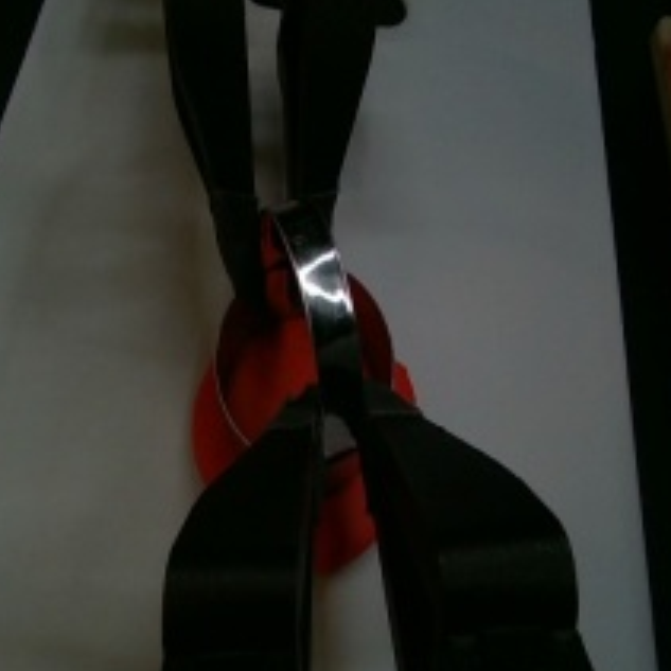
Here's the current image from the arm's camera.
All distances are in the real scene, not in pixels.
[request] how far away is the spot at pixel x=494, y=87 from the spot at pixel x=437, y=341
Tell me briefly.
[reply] I get 10.7 cm.
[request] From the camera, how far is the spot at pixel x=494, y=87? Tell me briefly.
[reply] About 24.5 cm from the camera.
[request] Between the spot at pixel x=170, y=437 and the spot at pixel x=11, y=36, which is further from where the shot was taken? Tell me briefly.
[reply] The spot at pixel x=11, y=36 is the farther one.
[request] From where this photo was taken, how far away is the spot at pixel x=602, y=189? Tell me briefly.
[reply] It's 23.3 cm away.
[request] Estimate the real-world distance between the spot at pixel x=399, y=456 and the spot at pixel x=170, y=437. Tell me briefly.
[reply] Approximately 11.1 cm.
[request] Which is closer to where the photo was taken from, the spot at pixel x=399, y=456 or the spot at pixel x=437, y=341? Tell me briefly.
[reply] I'd say the spot at pixel x=399, y=456.
